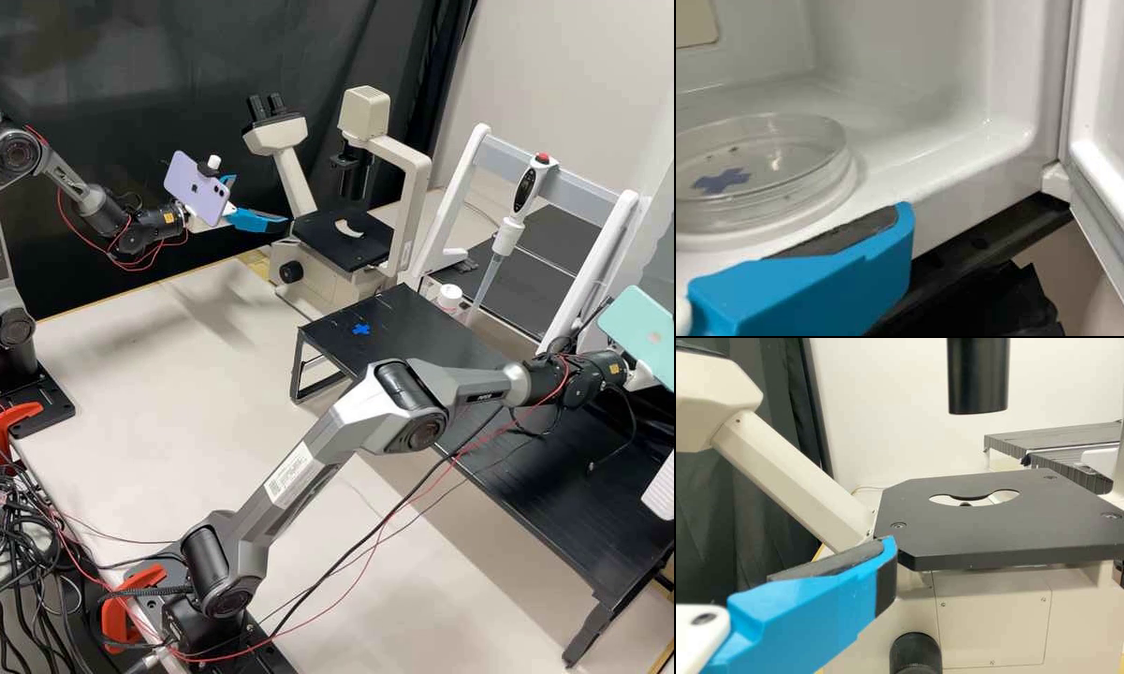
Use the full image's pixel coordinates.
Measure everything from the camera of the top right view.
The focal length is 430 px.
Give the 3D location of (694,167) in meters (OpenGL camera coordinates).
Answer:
(-0.104, 0.000, -0.219)

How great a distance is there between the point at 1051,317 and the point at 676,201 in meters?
0.189

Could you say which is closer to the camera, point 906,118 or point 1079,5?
point 1079,5

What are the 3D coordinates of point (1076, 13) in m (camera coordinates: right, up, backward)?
(0.078, 0.068, -0.187)

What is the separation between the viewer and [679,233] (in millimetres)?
171

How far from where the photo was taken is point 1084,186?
0.205 metres

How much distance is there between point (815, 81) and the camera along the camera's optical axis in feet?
1.237

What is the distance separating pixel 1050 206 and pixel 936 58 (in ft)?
0.374

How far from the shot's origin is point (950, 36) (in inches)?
10.05

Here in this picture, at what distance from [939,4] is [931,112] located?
68mm

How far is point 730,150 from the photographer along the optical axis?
233 millimetres

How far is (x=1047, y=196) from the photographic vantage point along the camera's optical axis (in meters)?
0.252

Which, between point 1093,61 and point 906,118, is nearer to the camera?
point 1093,61

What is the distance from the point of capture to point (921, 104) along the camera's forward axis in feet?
0.968

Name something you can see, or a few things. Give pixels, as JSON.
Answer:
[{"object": "clear petri dish", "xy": [739, 170]}]

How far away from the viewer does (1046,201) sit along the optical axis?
24.9 centimetres
